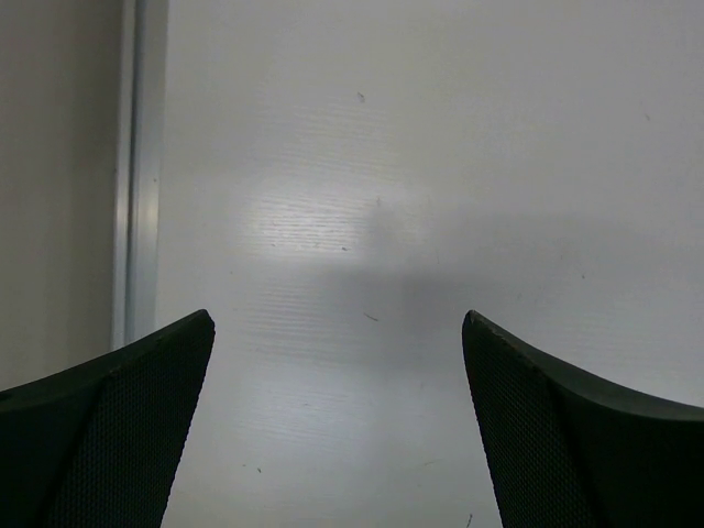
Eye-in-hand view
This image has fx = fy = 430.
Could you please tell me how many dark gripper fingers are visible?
Two gripper fingers.
How far into the scene is the point at 490,53, counting from the camera? Give it in millimeters.
about 321mm
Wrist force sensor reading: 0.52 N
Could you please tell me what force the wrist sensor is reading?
0.52 N
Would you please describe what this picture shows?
The picture looks past a robot's gripper at a pale, shiny surface with small dark specks and marks, and a metallic strip runs along the left side.
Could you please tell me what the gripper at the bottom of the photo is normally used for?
It is normally used for grasping and holding objects.
